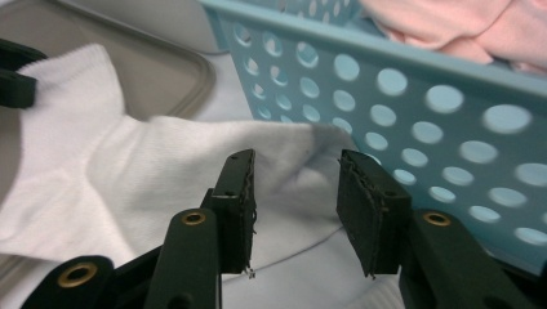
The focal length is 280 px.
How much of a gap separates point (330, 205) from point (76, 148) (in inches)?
6.32

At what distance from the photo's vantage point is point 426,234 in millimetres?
63

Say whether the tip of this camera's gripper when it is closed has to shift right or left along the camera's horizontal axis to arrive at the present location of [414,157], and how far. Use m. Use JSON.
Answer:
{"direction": "right", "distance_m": 0.044}

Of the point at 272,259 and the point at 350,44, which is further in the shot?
the point at 272,259

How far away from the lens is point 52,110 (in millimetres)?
195

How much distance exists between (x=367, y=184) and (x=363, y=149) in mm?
24

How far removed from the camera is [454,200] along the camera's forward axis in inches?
4.21

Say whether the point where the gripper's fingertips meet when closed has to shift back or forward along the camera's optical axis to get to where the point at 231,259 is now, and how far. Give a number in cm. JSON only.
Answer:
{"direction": "back", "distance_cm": 3.9}

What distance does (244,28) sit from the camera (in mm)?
105

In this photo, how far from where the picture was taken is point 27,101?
7.54 inches

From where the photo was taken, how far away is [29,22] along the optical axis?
293 millimetres

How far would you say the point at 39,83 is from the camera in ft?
0.68

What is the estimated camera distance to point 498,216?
0.325ft

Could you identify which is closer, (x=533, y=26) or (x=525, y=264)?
(x=525, y=264)

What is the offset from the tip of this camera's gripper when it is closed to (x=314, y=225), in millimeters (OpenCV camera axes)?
(10, 24, 14)

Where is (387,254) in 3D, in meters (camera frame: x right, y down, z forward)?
(0.030, 0.026, 0.073)

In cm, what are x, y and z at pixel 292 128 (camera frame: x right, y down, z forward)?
(0.7, -1.0, 9.9)

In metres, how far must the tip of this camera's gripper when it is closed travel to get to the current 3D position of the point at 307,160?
0.01

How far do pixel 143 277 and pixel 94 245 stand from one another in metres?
0.08

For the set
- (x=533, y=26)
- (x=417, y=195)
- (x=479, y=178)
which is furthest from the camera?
(x=533, y=26)

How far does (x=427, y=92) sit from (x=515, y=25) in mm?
148

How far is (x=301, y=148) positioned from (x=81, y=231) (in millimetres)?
113

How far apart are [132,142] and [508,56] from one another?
0.23 m

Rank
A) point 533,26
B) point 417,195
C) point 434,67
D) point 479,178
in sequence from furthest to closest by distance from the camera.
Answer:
point 533,26
point 417,195
point 479,178
point 434,67

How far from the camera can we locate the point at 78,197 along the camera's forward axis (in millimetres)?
153

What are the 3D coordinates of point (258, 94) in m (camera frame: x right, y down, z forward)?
(-0.007, -0.030, 0.139)

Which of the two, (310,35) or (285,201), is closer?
(310,35)
